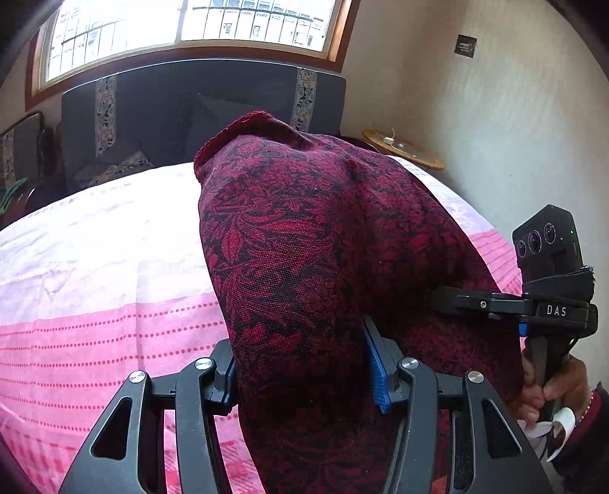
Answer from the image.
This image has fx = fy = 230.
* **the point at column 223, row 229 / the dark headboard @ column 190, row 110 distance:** 1079 mm
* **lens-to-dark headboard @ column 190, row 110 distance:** 814 mm
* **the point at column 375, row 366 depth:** 82 mm
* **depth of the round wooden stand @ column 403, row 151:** 1099 mm
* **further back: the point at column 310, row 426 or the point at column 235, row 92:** The point at column 235, row 92
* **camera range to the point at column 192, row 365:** 72 mm
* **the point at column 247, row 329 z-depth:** 80 mm
